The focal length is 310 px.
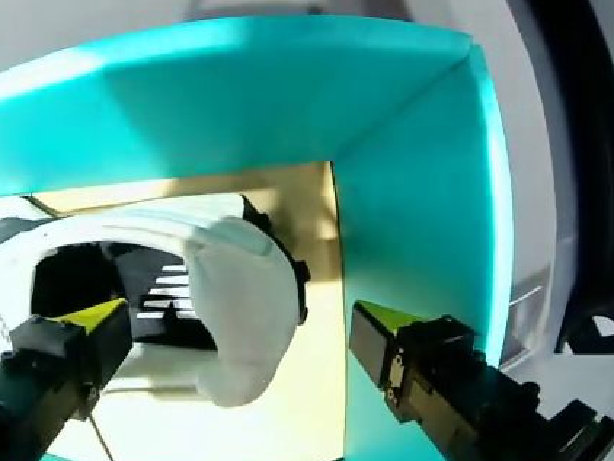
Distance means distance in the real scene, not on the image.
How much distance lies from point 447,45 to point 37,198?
0.791 ft

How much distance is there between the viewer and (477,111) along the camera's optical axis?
70 millimetres

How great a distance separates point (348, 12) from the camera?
0.640 ft

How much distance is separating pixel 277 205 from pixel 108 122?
12.5cm

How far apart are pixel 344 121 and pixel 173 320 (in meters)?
0.125

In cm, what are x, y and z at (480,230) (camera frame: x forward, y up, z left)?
(7.9, -0.1, -5.1)

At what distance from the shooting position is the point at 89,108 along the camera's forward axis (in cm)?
6.1

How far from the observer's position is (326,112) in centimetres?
10.2

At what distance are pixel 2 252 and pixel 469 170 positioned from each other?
155 mm

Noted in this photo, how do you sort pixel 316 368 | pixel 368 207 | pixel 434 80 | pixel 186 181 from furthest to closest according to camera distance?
pixel 316 368 > pixel 186 181 > pixel 368 207 > pixel 434 80

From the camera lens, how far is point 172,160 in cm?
13.5

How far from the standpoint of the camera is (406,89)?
87 mm

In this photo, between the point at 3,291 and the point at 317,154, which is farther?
the point at 317,154

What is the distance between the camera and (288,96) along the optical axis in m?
0.083

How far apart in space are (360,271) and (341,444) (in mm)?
175

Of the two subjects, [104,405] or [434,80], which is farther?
[104,405]

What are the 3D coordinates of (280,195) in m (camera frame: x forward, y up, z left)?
(0.191, 0.022, 0.017)

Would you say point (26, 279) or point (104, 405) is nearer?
point (26, 279)

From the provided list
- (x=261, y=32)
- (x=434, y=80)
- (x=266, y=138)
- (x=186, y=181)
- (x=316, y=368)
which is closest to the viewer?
(x=261, y=32)

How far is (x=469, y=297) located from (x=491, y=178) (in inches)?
1.46

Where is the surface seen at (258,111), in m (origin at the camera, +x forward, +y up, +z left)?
(0.091, 0.037, 0.015)

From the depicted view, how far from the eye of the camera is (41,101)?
4.9 centimetres

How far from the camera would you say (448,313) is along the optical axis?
0.098 metres
